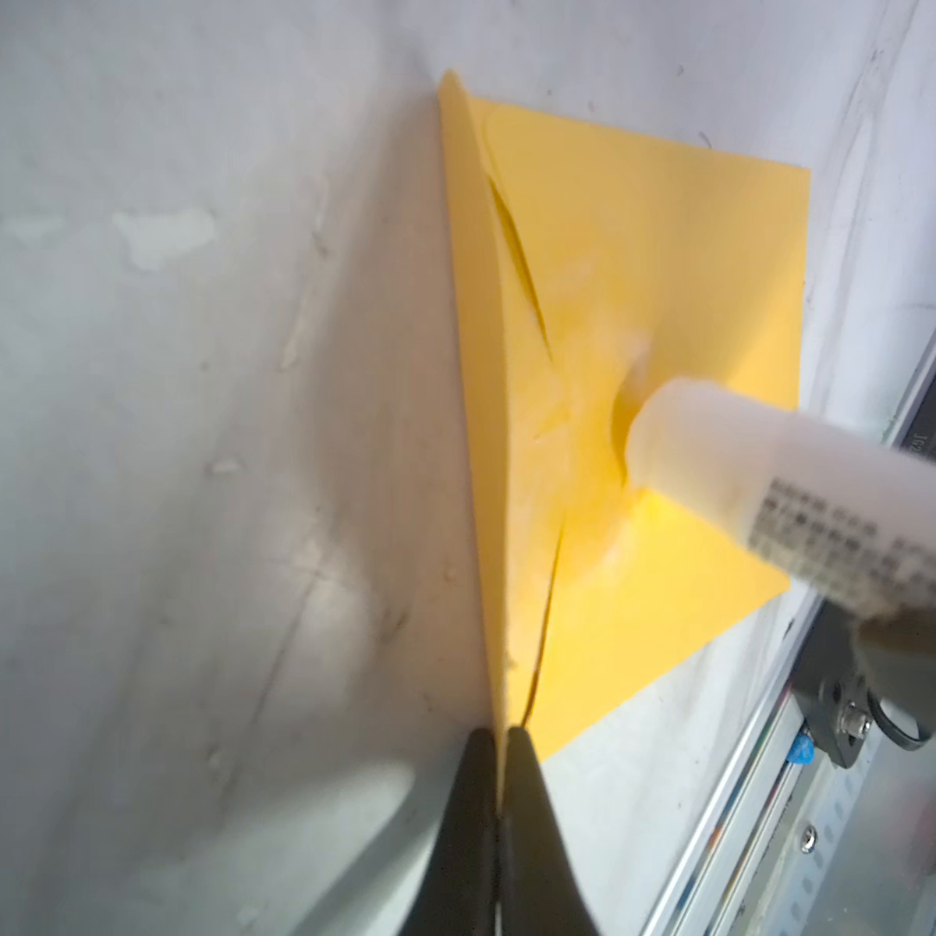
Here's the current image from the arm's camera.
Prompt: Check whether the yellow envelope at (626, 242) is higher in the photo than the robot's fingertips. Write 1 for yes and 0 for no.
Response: 1.

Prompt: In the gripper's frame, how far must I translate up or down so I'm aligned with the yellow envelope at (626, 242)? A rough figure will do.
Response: For the arm to point straight at the yellow envelope at (626, 242), its up/down shift in the tool frame is 8 cm up.

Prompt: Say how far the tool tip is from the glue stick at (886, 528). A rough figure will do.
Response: The fingertips are 7 cm from the glue stick at (886, 528).

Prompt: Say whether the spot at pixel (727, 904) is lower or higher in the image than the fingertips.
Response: In the image, the spot at pixel (727, 904) appears lower than the fingertips.

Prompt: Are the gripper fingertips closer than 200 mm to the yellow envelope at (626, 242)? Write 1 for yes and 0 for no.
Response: 1

